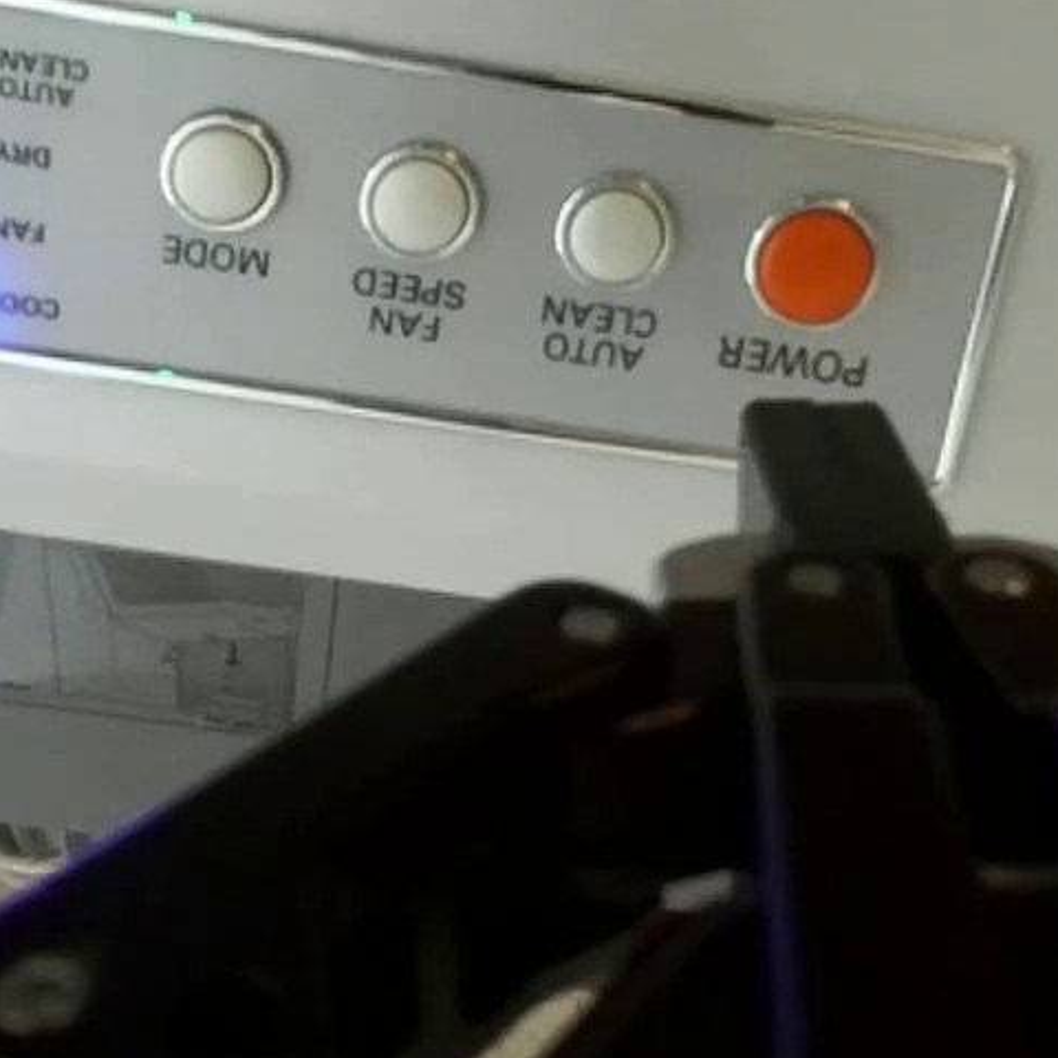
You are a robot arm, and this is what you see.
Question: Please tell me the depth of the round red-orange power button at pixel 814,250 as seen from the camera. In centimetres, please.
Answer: The camera is separated from the round red-orange power button at pixel 814,250 by 21.0 centimetres.

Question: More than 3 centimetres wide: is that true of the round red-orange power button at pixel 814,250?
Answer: no

